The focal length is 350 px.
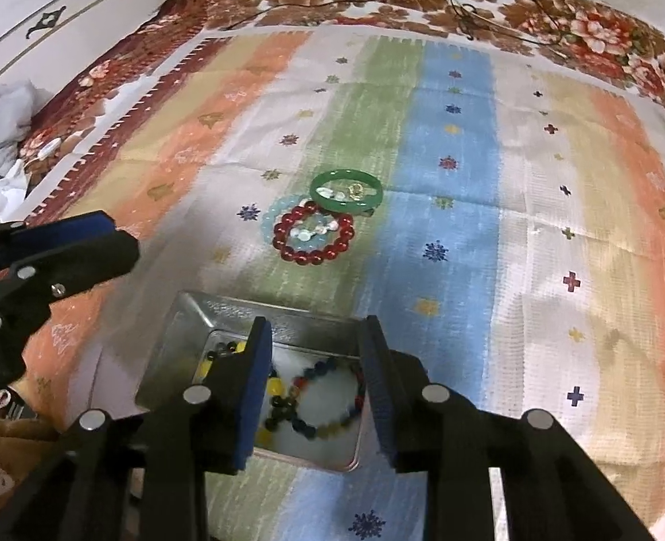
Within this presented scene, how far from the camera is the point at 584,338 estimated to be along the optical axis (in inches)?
9.81

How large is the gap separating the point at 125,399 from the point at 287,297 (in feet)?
0.559

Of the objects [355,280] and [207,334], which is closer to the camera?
[207,334]

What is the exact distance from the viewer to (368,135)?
1.320 ft

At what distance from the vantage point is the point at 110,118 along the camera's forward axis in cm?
50.4

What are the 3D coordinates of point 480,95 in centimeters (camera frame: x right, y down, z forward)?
(22.1, -25.2, 43.9)

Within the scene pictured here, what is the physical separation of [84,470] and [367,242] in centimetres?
29.4

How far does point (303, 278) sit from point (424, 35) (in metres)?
0.554

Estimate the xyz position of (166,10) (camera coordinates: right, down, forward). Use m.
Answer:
(-0.506, -0.789, 0.773)

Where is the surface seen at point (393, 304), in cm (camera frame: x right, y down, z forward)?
(5.0, 2.8, 29.0)

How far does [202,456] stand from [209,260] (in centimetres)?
27.7

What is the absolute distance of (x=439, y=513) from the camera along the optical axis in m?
0.049

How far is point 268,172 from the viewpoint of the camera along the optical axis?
1.255 feet

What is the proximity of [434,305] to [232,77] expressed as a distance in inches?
19.26

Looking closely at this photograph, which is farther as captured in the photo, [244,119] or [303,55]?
[303,55]

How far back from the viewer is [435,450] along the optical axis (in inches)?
2.67

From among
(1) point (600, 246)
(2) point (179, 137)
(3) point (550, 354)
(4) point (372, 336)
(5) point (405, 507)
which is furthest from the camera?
(2) point (179, 137)

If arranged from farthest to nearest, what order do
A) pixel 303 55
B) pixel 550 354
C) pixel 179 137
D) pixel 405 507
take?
pixel 303 55
pixel 179 137
pixel 550 354
pixel 405 507

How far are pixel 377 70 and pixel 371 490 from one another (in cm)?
54.2

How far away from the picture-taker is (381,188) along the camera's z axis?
1.170ft

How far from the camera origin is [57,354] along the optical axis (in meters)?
0.267

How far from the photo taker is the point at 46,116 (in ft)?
1.790

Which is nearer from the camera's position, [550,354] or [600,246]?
[550,354]
